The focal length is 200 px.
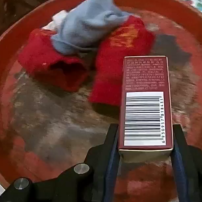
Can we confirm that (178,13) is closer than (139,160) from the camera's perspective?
No

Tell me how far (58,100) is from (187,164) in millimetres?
190

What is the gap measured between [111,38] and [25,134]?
0.150 m

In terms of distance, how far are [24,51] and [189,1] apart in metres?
0.257

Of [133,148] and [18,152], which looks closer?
[133,148]

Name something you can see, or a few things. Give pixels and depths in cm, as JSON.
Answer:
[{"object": "dark red box", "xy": [147, 99], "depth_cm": 11.1}]

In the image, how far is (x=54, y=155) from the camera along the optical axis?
213 mm

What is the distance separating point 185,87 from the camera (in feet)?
0.734

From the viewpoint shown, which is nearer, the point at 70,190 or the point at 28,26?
the point at 70,190

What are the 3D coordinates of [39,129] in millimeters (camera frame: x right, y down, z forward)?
(-74, 34, 232)

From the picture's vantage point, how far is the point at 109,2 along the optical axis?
0.674 feet

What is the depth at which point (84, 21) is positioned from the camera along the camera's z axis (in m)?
0.195

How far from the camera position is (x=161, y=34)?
271 millimetres

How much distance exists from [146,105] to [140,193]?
4.28 inches

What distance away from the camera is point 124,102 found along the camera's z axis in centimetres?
11.3

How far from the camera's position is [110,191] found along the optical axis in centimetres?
8.3

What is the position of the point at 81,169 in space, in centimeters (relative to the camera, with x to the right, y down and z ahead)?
(-0.9, 3.0, 8.5)

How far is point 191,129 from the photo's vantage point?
19.9cm
